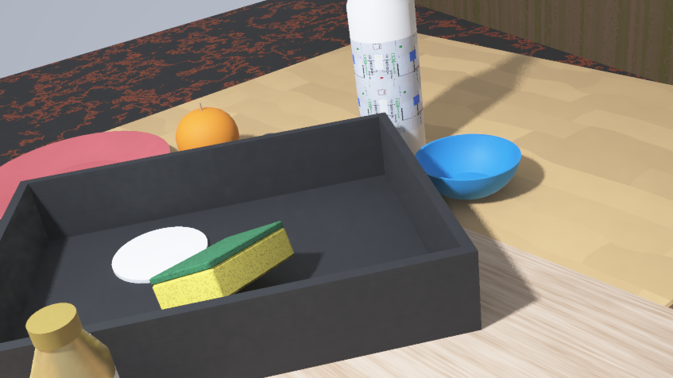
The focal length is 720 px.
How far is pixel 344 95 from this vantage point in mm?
1081

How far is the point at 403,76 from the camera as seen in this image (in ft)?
2.637

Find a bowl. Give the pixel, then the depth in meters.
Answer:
(469, 164), 0.805 meters

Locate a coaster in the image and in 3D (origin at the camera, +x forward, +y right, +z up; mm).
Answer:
(156, 252), at (725, -182, -65)

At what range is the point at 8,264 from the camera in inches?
25.81

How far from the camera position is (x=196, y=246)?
0.726m

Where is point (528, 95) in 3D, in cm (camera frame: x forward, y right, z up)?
(98.6, 26.5, 12.9)

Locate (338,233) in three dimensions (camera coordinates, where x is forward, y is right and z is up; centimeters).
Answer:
(71.9, 0.2, -4.5)

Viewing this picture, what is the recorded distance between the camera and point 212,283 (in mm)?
553

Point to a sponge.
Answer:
[223,267]

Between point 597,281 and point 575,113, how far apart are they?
0.368 metres

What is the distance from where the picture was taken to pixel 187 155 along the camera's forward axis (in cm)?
76.9

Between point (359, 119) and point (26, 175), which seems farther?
point (26, 175)

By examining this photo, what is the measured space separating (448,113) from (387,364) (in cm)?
49.7

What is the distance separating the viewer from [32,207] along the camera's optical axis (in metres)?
0.751

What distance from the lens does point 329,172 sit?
31.80 inches

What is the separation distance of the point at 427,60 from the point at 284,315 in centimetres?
73.8

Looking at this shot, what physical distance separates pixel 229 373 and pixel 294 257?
170mm

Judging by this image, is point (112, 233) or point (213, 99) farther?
point (213, 99)

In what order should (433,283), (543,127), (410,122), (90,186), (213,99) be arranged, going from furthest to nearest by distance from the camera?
(213,99) → (543,127) → (410,122) → (90,186) → (433,283)
